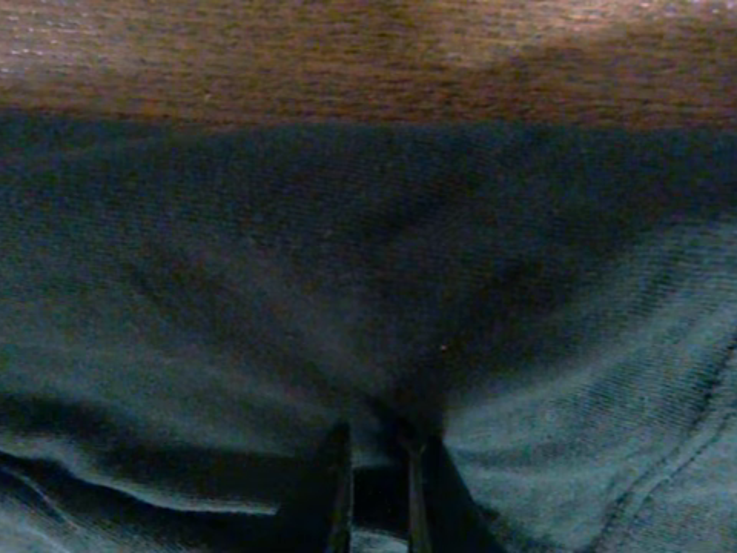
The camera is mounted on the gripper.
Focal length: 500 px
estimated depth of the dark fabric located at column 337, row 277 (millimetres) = 79
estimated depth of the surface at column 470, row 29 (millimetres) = 68
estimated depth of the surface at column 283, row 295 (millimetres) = 82
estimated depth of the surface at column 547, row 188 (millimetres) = 70
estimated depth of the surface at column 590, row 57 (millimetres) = 68
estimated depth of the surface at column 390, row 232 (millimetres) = 76
